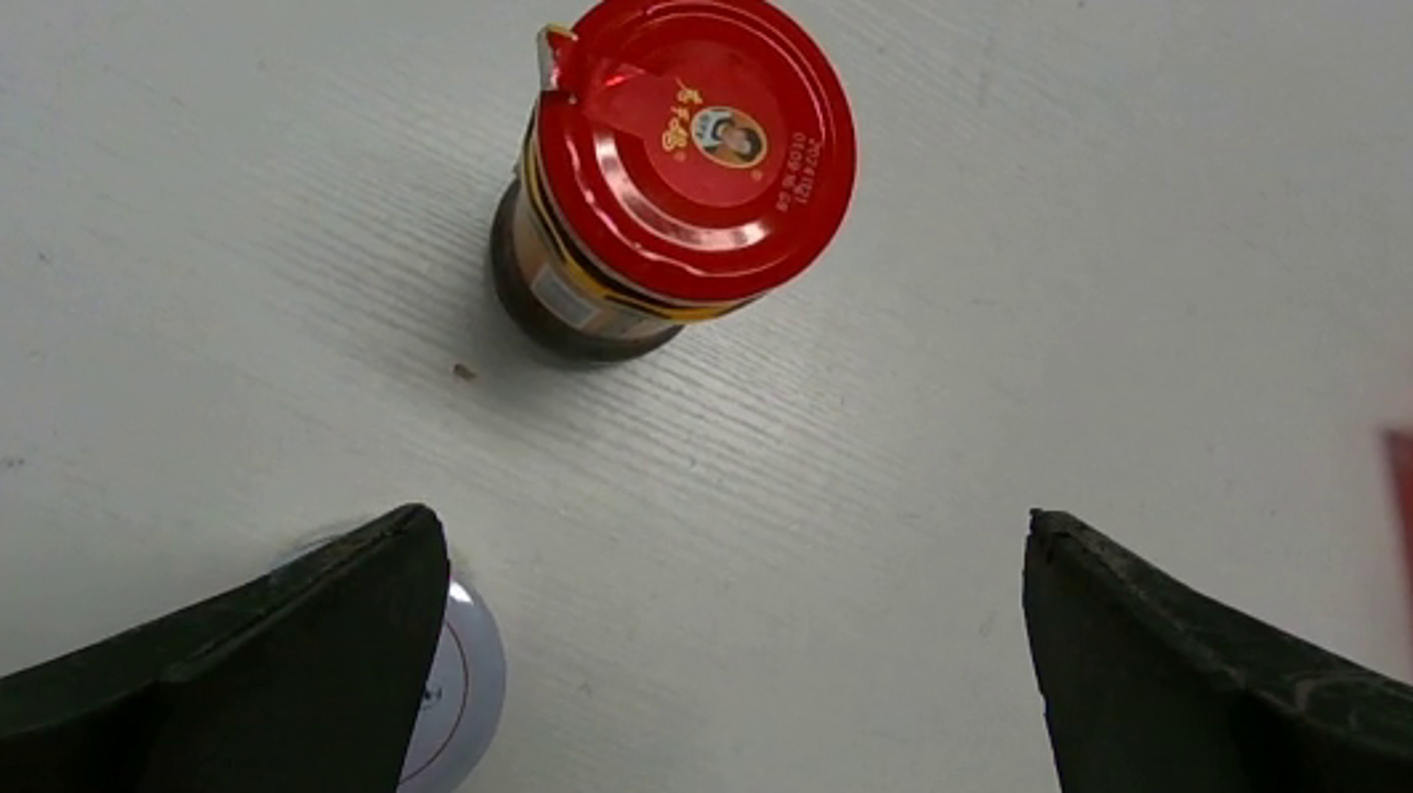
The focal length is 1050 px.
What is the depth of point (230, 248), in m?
0.299
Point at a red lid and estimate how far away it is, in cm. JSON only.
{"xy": [695, 118], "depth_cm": 20.5}
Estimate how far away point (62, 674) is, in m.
0.084
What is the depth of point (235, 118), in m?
0.301
